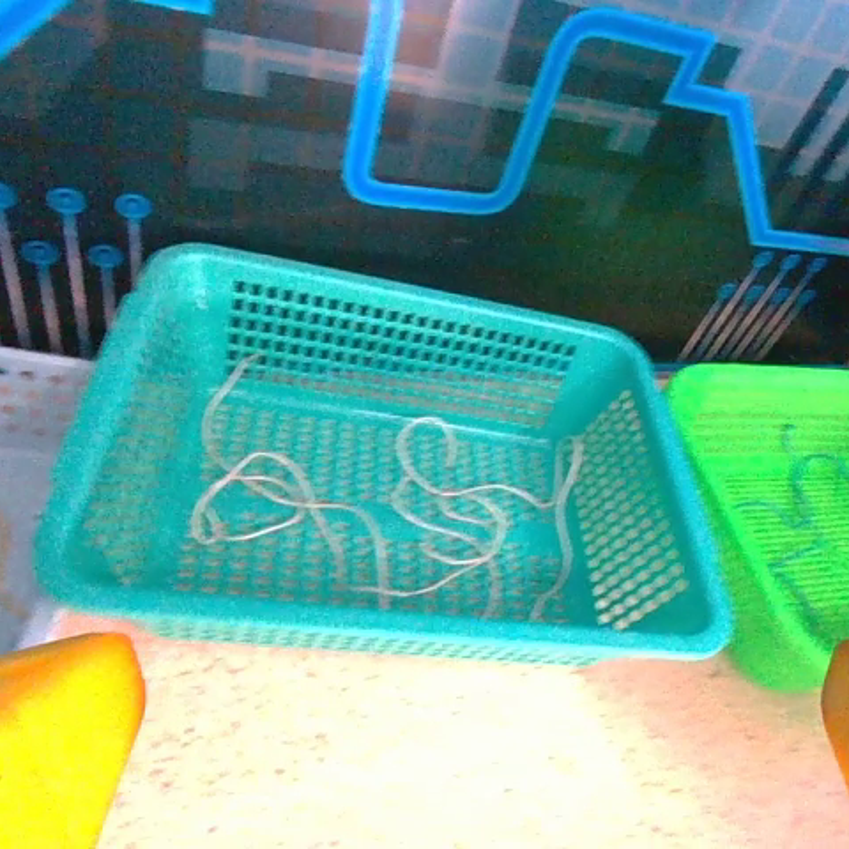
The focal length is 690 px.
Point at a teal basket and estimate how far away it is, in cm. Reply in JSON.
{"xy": [347, 358], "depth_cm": 50.9}
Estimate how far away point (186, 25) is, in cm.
36.4
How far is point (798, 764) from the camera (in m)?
0.450
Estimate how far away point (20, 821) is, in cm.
7.2
